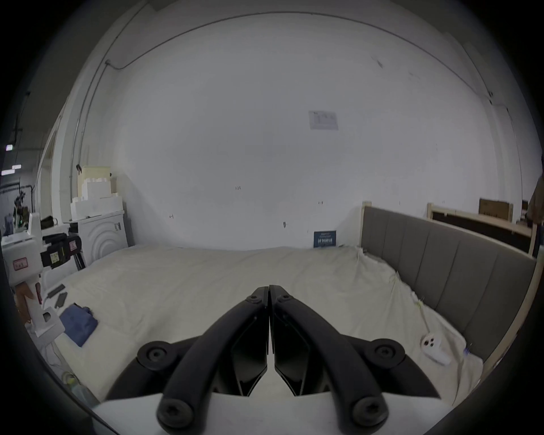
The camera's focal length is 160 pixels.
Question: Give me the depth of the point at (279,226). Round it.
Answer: 47 in

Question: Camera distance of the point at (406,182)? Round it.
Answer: 42 in

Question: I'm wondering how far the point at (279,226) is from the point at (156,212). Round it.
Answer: 44 in

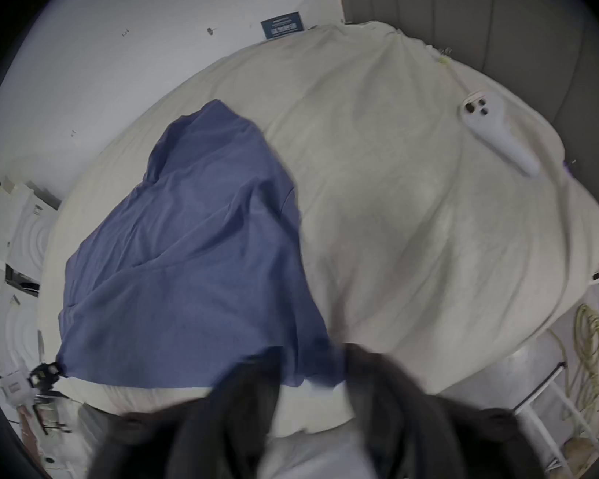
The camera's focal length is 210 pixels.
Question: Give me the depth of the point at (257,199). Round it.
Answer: 8 in

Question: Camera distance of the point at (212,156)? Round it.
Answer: 11 in

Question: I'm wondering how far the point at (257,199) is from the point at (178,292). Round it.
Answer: 5 in

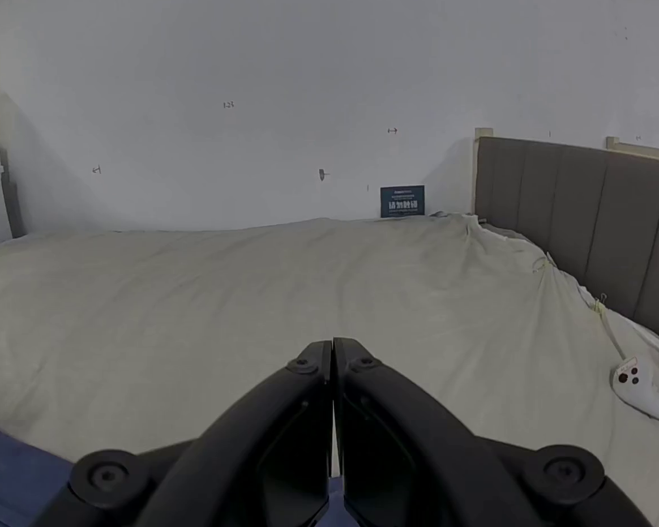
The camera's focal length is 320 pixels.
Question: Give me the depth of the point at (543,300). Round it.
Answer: 21 in

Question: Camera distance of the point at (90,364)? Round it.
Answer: 18 in

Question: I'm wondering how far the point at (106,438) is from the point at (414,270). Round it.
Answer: 27 in

